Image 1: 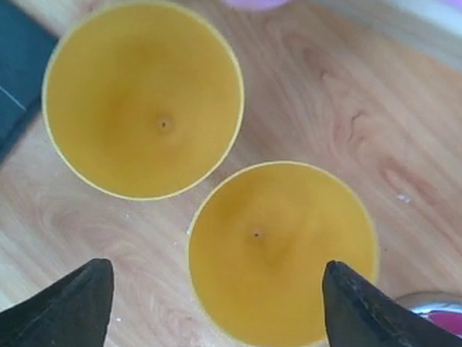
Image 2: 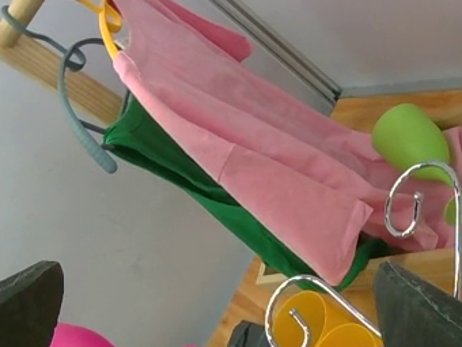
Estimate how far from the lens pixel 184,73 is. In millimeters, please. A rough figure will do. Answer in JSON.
{"answer_mm": 630}
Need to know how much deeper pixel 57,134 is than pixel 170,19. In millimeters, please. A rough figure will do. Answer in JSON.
{"answer_mm": 151}
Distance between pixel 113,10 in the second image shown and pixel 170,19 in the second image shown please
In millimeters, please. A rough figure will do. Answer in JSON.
{"answer_mm": 141}
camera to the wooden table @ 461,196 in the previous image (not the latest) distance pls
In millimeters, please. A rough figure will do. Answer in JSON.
{"answer_mm": 399}
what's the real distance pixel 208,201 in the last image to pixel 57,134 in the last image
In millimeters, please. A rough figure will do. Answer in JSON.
{"answer_mm": 403}
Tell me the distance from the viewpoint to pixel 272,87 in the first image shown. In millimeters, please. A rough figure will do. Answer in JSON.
{"answer_mm": 392}
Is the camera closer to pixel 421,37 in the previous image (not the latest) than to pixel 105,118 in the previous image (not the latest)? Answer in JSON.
{"answer": false}
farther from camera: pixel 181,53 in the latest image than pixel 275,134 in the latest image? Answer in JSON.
{"answer": true}
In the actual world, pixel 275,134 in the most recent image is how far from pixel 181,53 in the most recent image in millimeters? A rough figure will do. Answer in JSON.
{"answer_mm": 178}
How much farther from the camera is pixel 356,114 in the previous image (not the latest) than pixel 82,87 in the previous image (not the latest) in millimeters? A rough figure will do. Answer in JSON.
{"answer_mm": 142}
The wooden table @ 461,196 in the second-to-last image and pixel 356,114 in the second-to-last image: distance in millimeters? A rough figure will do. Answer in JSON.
{"answer_mm": 102}
